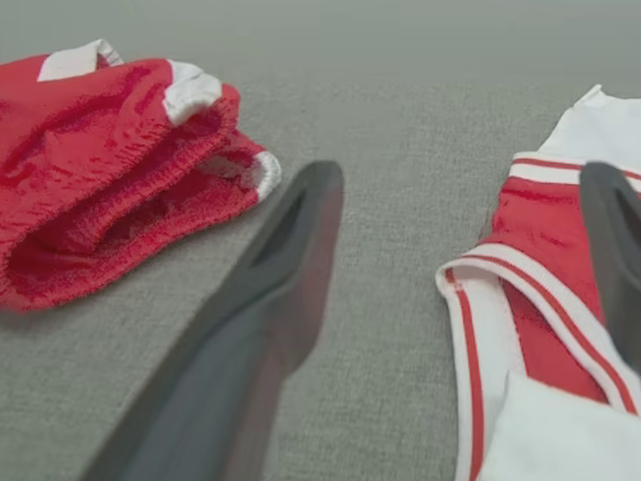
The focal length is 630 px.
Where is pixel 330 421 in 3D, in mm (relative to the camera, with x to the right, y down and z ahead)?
(5, 58, 216)

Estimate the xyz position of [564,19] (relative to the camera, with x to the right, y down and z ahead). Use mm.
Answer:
(264, -241, 629)

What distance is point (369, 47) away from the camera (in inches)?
28.90

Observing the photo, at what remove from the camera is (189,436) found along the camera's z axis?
0.230 ft

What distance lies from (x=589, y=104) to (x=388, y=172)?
14.0 cm

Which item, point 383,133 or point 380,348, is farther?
point 383,133

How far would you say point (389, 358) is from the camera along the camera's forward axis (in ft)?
0.75

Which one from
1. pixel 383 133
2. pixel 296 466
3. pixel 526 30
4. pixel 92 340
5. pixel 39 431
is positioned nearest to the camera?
pixel 296 466

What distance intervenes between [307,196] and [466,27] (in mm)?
644

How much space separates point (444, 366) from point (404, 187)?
105 mm

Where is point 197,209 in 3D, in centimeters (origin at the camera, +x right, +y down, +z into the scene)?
(-5.1, -1.4, 28.9)

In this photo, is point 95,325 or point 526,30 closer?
point 95,325

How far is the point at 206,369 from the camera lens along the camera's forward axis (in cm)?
7.5

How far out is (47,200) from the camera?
0.27m

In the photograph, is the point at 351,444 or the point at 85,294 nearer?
the point at 351,444

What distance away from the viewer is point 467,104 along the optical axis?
36.7 cm

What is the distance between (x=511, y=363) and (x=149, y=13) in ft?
2.38

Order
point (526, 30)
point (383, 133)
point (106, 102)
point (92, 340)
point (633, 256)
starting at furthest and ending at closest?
point (526, 30)
point (383, 133)
point (106, 102)
point (92, 340)
point (633, 256)

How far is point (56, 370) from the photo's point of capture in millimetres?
249

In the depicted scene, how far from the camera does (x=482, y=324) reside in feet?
0.74

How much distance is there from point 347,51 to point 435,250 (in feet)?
1.74

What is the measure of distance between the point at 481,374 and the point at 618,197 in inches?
5.31

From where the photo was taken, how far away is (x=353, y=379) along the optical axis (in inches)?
8.87
